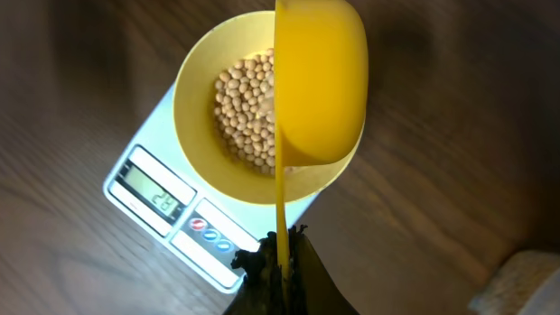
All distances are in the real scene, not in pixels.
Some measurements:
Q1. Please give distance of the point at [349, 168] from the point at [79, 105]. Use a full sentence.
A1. Between the point at [349, 168] and the point at [79, 105], the distance is 10.1 in.

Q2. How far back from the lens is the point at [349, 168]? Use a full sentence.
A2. The photo places the point at [349, 168] at a depth of 10.2 in.

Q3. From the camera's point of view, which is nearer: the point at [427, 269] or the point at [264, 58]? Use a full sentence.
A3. Between the point at [427, 269] and the point at [264, 58], the one that comes first in depth is the point at [264, 58].

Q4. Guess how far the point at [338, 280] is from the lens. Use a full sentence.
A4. Relative to the camera, the point at [338, 280] sits at a depth of 10.5 in.

